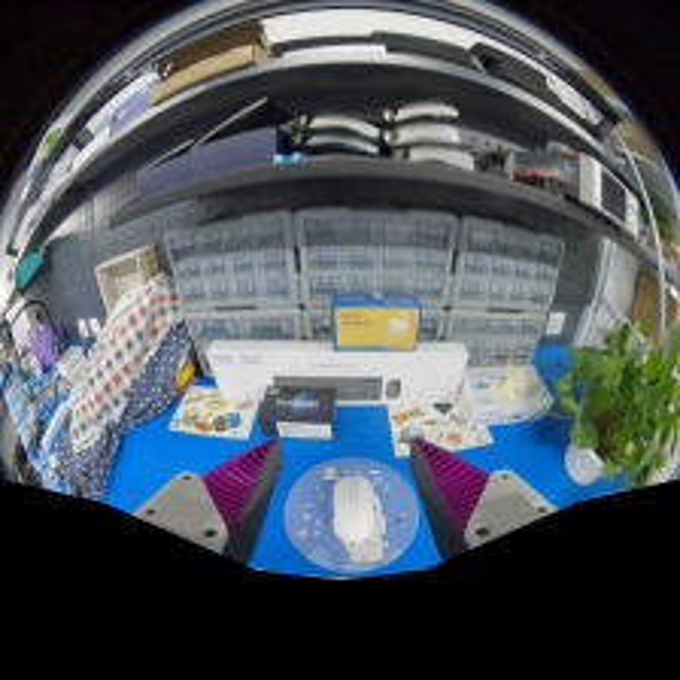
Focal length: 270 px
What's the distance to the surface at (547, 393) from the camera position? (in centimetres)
44.8
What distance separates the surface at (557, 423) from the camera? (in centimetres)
44.1
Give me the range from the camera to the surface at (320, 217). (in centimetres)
41.1
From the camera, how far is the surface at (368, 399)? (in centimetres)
54.4
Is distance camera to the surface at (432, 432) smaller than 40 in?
yes
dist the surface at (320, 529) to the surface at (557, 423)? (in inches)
22.2
